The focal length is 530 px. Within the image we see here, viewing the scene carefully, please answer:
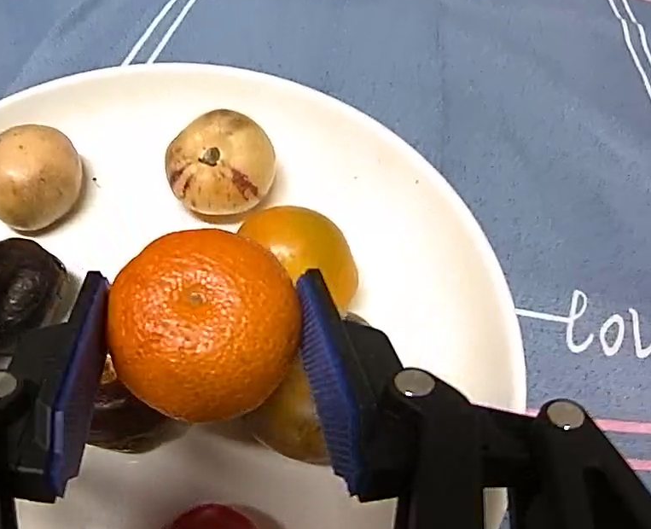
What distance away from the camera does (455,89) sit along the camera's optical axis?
0.842 ft

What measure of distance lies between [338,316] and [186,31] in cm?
24.4

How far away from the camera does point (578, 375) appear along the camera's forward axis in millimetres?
177

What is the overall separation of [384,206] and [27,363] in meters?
0.136

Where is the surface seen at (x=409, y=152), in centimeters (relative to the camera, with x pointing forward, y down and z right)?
(18.7, -4.0, 3.1)

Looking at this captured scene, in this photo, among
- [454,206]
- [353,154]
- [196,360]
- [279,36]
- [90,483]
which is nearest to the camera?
[196,360]

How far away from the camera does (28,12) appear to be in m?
0.278

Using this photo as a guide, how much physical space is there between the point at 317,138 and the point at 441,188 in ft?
0.177

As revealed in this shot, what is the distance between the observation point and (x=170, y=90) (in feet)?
0.680

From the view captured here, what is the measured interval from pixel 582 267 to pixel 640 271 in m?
0.030

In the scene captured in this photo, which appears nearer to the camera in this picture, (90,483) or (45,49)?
(90,483)

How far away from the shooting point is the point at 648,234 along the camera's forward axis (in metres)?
0.208

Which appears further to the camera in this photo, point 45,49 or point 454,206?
point 45,49

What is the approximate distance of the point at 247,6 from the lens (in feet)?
0.989

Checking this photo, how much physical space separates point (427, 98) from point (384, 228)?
3.87 inches

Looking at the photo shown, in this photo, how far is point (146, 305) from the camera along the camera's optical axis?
105 mm

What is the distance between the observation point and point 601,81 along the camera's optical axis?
10.27 inches

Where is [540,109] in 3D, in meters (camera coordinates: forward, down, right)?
(0.248, -0.073, 0.114)

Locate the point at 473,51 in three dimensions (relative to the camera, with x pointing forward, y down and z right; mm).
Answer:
(274, -115, 89)

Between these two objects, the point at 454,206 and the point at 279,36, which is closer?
the point at 454,206

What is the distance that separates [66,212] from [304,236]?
107mm

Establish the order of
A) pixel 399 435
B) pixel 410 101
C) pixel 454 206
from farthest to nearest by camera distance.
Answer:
pixel 410 101
pixel 454 206
pixel 399 435

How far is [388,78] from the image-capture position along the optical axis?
0.262 m
